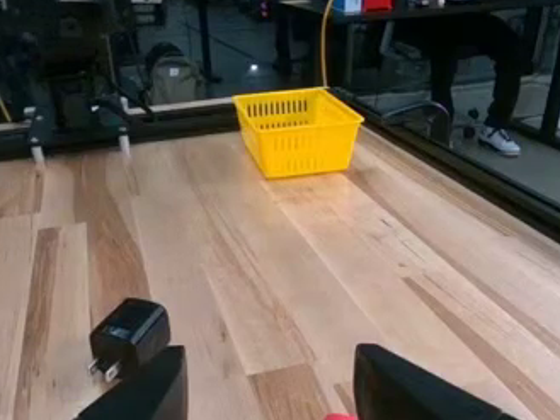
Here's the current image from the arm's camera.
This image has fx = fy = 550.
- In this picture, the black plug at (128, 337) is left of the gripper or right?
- Left.
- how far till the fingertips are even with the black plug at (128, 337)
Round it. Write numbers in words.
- Eighteen centimetres.
